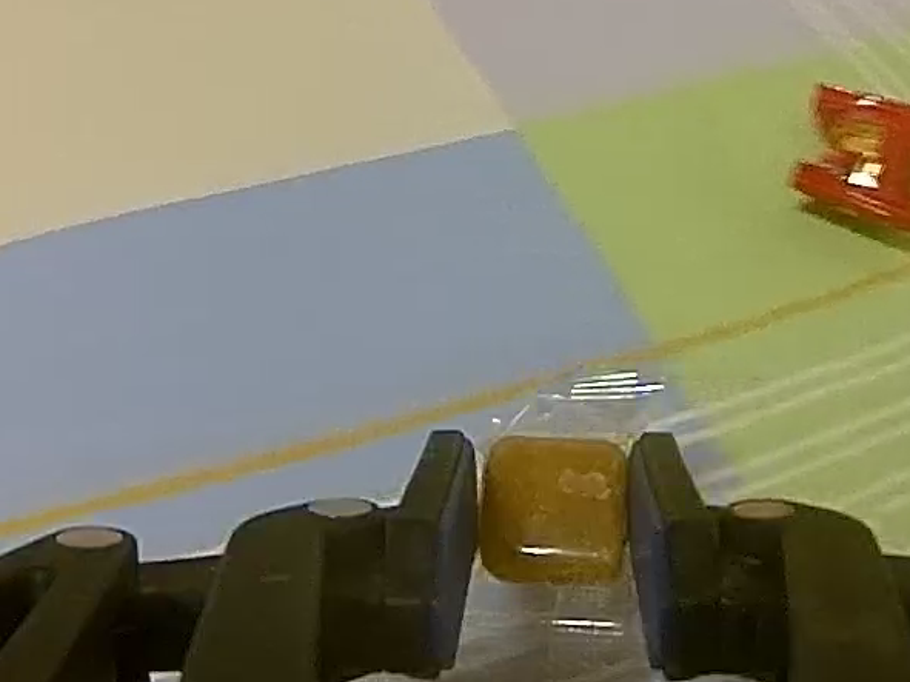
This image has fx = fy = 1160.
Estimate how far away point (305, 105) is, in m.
0.277
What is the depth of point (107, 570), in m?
0.088
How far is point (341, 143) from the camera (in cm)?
26.9
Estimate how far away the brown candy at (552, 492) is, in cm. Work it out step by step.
True size ~ 1.8 cm
Endpoints: (550, 582), (554, 437)
Size in pixels = sqrt((554 - 550)**2 + (582 - 437)**2) = 145 px
Distance from the camera = focal length * true size / size in pixels = 1160 * 1.8 / 145 = 14.4 cm
